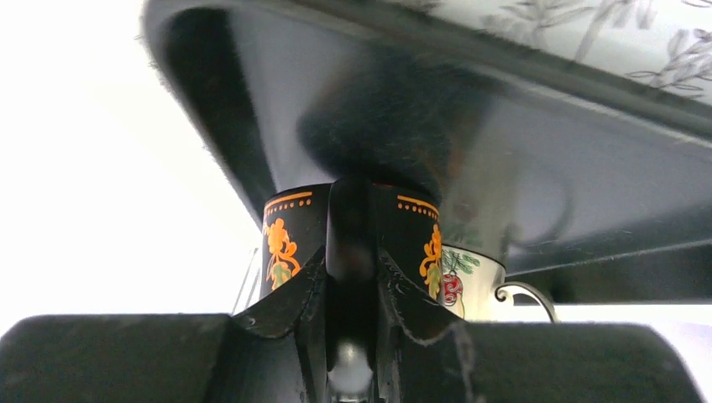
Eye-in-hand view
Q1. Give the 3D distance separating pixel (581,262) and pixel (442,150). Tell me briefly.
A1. A string stretched from pixel (581,262) to pixel (442,150) would measure 15.6 cm.

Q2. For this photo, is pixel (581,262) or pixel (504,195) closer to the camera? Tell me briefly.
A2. Comparing how far pixel (581,262) and pixel (504,195) are from the camera, the nearer is pixel (504,195).

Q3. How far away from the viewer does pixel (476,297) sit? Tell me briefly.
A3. In this image, the depth of pixel (476,297) is roughly 27.6 cm.

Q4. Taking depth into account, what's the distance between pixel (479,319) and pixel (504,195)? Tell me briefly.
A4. A straight line from pixel (479,319) to pixel (504,195) would be 13.5 cm long.

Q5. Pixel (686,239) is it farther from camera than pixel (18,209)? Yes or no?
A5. no

